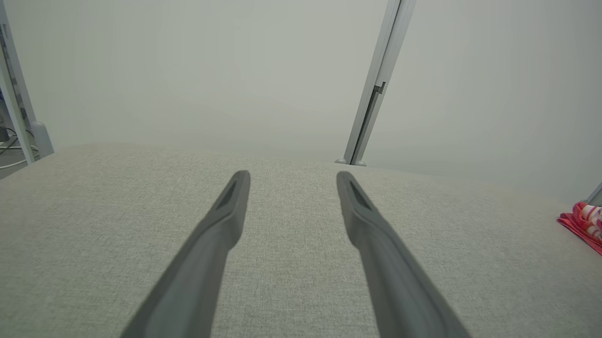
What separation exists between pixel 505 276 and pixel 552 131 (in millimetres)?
847

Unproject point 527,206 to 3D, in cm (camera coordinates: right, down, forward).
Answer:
(44.1, 8.7, 42.7)

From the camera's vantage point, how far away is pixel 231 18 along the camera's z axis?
1.895ft

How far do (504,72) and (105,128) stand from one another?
1.231 metres

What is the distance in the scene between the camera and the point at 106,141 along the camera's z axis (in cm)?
72.3

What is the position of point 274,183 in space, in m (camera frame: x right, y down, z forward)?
(-0.039, 0.034, 0.351)

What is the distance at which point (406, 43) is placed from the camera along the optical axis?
62.2cm

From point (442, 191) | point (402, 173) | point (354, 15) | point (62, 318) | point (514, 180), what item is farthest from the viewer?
point (514, 180)

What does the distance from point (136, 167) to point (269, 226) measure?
0.767 feet

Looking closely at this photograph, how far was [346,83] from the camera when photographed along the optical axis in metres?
0.664

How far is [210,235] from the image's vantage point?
0.240ft

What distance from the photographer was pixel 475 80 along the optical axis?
0.668 m

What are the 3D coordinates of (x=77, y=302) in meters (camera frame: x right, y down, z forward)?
(-0.173, 0.110, 0.167)

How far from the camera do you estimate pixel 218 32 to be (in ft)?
1.941

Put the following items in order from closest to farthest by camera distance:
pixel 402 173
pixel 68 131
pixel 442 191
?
pixel 442 191 < pixel 402 173 < pixel 68 131

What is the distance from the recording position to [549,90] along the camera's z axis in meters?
0.684

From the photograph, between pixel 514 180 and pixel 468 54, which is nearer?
pixel 468 54

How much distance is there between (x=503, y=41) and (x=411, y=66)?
0.873 feet

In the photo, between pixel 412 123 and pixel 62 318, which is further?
pixel 412 123

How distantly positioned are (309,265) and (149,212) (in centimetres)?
19.1

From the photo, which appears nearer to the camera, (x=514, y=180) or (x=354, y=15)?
(x=354, y=15)

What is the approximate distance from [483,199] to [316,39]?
530mm

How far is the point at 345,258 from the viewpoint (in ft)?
0.794
